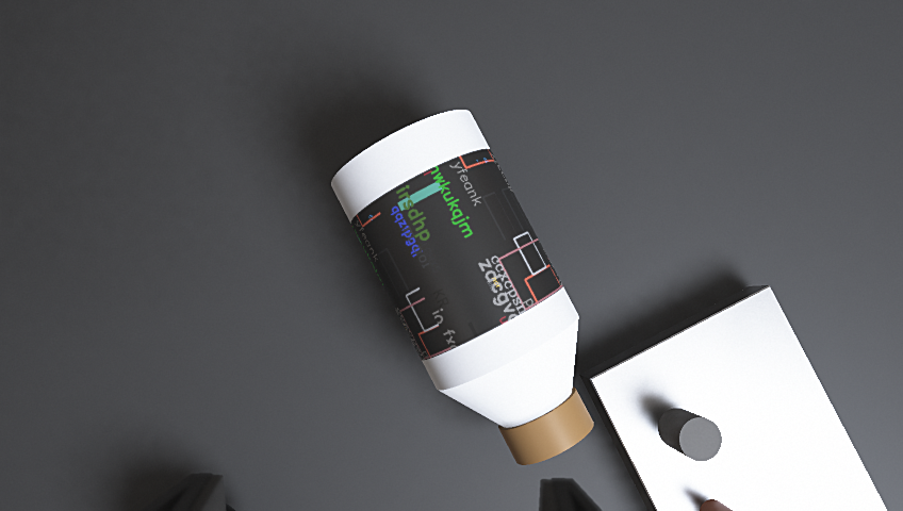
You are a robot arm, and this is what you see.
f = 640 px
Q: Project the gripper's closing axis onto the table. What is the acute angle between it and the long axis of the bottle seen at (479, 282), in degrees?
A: 62 deg
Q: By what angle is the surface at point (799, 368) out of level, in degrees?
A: 0 deg
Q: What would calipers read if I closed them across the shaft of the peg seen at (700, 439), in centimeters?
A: 1.5cm
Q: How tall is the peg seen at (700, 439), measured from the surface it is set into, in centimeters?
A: 2.0cm
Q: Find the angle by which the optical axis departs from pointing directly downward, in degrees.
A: 5 deg
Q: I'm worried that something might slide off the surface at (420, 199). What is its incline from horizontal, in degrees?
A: 10 deg
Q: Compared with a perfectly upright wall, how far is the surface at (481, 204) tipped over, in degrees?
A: 63 deg
